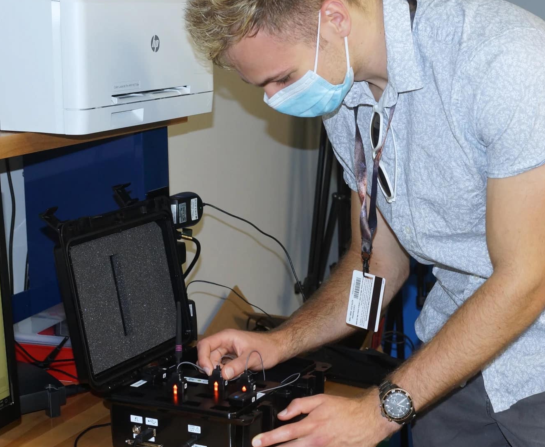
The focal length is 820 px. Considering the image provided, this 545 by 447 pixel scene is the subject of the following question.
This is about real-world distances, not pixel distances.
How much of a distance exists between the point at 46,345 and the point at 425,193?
869 mm

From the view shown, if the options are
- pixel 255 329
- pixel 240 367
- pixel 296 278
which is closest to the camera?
pixel 240 367

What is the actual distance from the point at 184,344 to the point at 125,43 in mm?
578

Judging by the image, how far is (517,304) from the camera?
120 cm

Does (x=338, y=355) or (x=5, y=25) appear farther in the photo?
(x=338, y=355)

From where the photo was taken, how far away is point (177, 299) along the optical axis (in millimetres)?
1601

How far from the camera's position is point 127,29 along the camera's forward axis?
54.1 inches

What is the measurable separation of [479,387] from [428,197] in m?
0.40

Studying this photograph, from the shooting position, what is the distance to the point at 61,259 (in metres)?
1.36

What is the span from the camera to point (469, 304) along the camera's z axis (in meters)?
1.24

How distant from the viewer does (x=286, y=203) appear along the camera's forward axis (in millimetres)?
2858

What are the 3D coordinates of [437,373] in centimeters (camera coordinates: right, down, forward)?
(25, 23, 125)

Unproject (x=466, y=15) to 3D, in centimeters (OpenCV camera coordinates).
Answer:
(30, -32, 125)

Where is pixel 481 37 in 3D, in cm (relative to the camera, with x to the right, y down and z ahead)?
(31, -28, 120)

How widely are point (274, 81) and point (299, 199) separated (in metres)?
1.64

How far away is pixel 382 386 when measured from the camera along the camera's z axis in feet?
4.13

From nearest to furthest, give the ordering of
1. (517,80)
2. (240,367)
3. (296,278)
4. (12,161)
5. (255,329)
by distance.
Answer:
(517,80) < (240,367) < (12,161) < (255,329) < (296,278)

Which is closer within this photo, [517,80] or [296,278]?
[517,80]

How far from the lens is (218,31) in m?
1.27

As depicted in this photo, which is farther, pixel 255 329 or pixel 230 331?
pixel 255 329

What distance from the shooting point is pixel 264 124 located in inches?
105

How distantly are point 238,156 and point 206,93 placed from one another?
890mm

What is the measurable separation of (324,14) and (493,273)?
0.48 m
